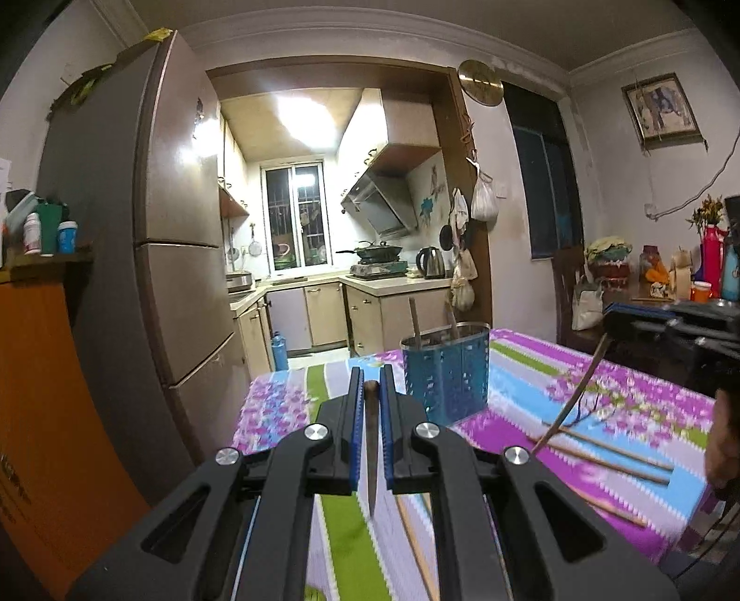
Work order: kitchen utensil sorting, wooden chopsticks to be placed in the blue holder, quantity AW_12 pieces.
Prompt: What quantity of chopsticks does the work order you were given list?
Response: The work order lists AW_12 pieces.

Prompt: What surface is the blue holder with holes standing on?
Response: A table with a patterned cloth

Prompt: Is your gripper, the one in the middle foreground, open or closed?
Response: Nearly closed, around a thin stick

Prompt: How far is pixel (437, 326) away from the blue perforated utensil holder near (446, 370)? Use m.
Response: 1.39 m

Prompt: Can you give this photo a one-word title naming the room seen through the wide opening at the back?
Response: Kitchen

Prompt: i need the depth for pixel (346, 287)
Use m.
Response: 2.63 m

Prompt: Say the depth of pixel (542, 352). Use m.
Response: 0.61 m

